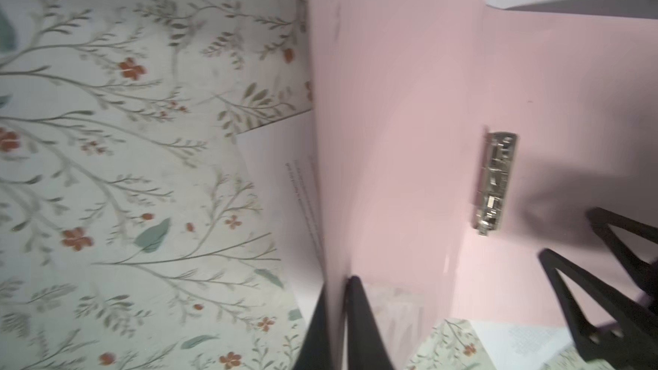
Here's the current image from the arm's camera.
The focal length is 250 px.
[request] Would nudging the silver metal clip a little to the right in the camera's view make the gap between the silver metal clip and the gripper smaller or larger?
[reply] larger
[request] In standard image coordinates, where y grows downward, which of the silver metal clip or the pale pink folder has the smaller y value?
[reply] the pale pink folder
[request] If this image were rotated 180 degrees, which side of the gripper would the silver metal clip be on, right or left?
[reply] left
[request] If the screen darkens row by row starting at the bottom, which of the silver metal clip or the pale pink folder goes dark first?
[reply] the silver metal clip
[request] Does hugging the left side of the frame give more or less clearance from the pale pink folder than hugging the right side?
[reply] more
